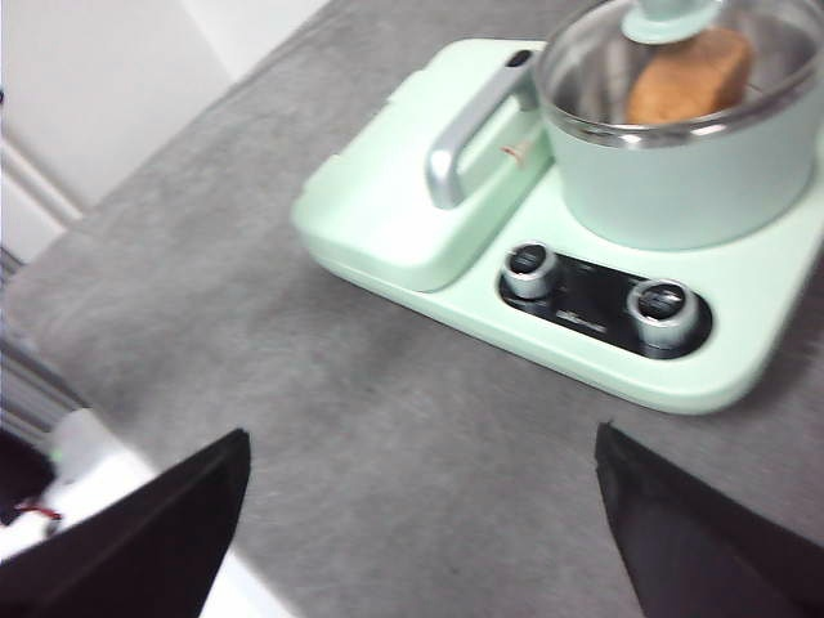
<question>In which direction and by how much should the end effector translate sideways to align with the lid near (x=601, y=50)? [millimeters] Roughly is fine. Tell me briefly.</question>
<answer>Looks like 114 mm to the right.</answer>
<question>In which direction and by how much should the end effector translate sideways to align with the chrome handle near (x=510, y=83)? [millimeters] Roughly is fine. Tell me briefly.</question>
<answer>Looks like 61 mm to the right.</answer>
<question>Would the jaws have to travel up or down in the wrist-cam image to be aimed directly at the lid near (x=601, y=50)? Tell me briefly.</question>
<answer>The answer is up.</answer>
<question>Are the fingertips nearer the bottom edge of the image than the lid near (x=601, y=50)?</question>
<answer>Yes.</answer>
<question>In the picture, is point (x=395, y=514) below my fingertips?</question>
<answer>Yes.</answer>
